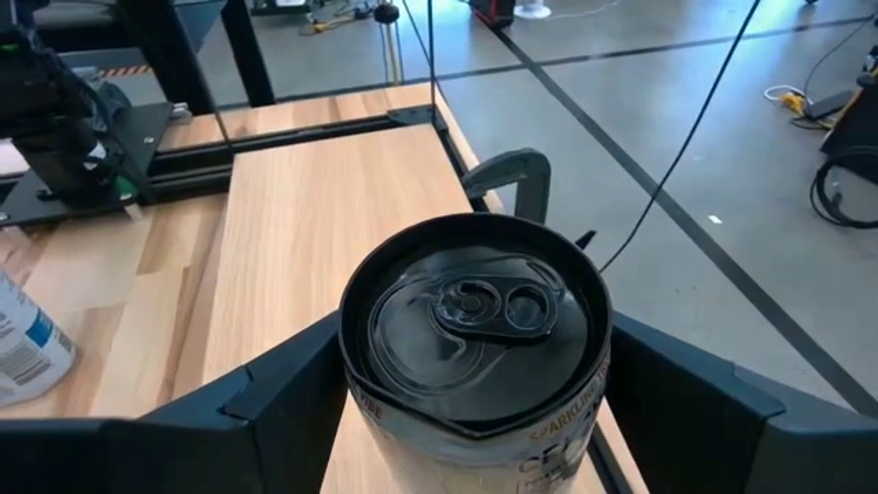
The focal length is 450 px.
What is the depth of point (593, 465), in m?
0.23
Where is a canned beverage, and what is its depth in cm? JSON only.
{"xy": [472, 342], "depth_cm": 8.7}
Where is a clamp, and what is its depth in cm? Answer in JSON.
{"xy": [515, 179], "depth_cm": 41.5}
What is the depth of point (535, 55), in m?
2.78
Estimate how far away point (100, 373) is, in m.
0.32
